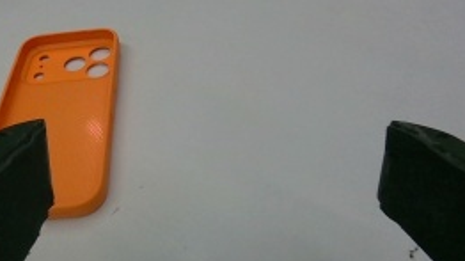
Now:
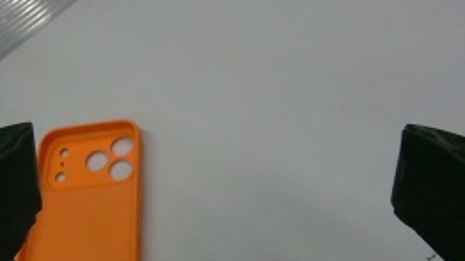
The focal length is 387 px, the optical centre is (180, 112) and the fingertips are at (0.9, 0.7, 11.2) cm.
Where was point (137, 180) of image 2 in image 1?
[113, 77]
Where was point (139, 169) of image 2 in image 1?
[115, 69]
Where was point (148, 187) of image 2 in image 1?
[123, 82]
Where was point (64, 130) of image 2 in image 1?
[46, 37]
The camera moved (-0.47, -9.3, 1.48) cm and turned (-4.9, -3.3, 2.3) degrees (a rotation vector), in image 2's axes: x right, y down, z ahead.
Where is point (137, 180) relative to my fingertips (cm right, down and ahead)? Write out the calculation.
In image 1: (113, 77)
Lens distortion: small
Without the rotation = (113, 77) rotated by (4.9, 3.3, -2.3) degrees = (133, 46)
Disparity in y = 46 − 180 = -134 px
Pixels from centre = 46 − 112 = -66 px
Depth = (focal length × move down − pixels from centre × move ahead) ÷ disparity = (387 × (-9.3) − (-66) × 1.48) ÷ (-134) = (-3599.1 − (-97.68)) ÷ (-134) = -3501.42 ÷ (-134) = 26.1 cm
Right of the camera = (x − centre x) × depth ÷ focal length = (137 − 180) × 26.1 ÷ 387 = -2.9 cm
Down from the camera = (y − centre y) × depth ÷ focal length = (180 − 112) × 26.1 ÷ 387 = 4.6 cm
From the fingertips = (right, down, depth) − fingertips = (-2.9, 4.6, 26.1) − (0.9, 0.7, 11.2) = (-3.8, 3.9, 14.9) cm
Between the fingers? no
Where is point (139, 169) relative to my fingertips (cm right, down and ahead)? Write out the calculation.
In image 1: (115, 69)
Lens distortion: small
Without the rotation = (115, 69) rotated by (4.9, 3.3, -2.3) degrees = (135, 38)
Disparity in y = 38 − 169 = -131 px
Pixels from centre = 38 − 112 = -74 px
Depth = (focal length × move down − pixels from centre × move ahead) ÷ disparity = (387 × (-9.3) − (-74) × 1.48) ÷ (-131) = (-3599.1 − (-109.52)) ÷ (-131) = -3489.58 ÷ (-131) = 26.6 cm
Right of the camera = (x − centre x) × depth ÷ focal length = (139 − 180) × 26.6 ÷ 387 = -2.8 cm
Down from the camera = (y − centre y) × depth ÷ focal length = (169 − 112) × 26.6 ÷ 387 = 3.9 cm
From the fingertips = (right, down, depth) − fingertips = (-2.8, 3.9, 26.6) − (0.9, 0.7, 11.2) = (-3.7, 3.2, 15.4) cm
Between the fingers? no
